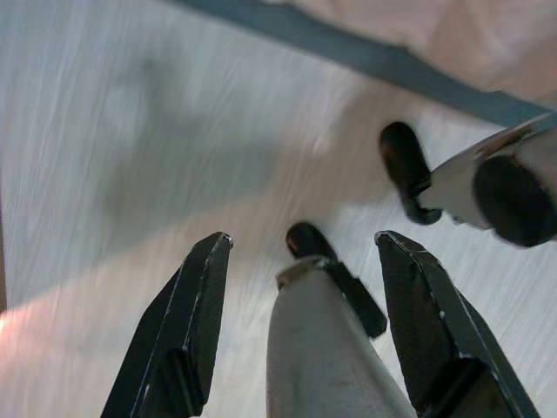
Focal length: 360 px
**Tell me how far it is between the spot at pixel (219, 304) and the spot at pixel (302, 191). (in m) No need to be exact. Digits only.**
0.55

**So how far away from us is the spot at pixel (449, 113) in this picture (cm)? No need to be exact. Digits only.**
62

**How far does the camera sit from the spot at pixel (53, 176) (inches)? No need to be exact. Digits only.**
26

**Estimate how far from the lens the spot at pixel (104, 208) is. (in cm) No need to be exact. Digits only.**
65

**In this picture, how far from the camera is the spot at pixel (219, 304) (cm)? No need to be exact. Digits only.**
10

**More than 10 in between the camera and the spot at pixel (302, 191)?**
Yes.

